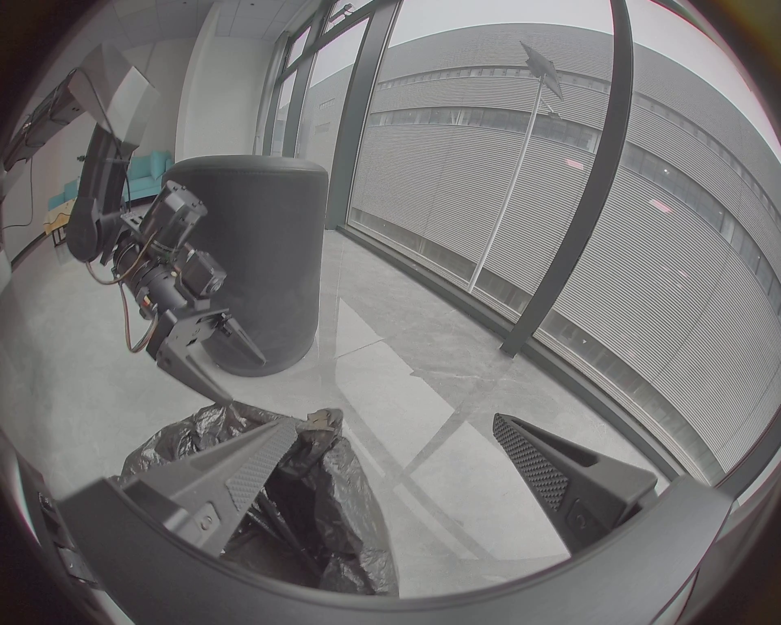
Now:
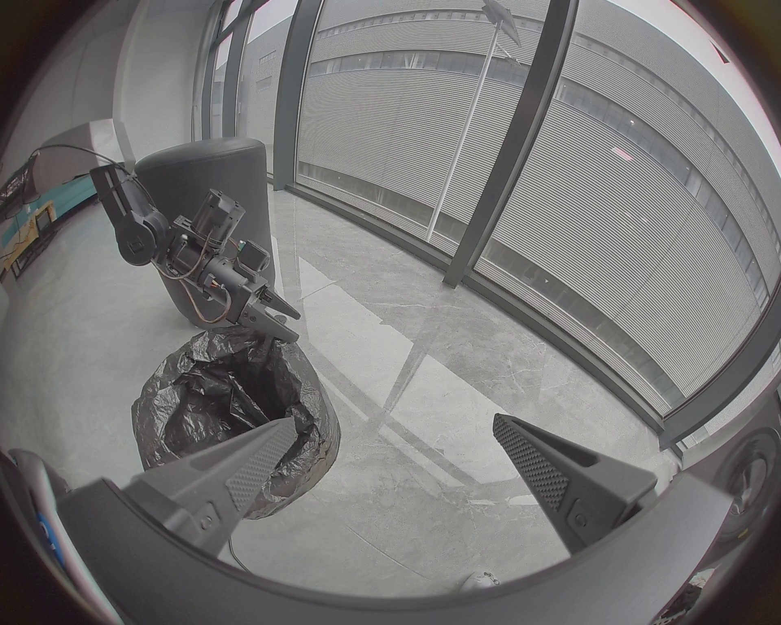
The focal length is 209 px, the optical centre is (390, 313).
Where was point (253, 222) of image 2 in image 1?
[302, 257]
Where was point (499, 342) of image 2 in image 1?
[562, 426]
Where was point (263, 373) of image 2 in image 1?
[293, 489]
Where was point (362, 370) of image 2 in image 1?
[410, 459]
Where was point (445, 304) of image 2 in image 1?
[504, 377]
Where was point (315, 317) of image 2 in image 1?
[356, 381]
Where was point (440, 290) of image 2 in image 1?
[497, 359]
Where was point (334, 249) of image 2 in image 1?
[383, 299]
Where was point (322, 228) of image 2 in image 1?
[371, 274]
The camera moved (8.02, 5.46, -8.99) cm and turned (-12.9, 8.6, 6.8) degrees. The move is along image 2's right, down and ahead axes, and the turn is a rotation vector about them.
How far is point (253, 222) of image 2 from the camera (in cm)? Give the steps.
In image 1: (302, 257)
Lens distortion: too large to triangulate
Depth by eye ≈ 40.6 cm
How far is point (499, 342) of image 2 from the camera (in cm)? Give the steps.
In image 1: (562, 426)
Lens distortion: too large to triangulate
Depth by eye ≈ 69.3 cm
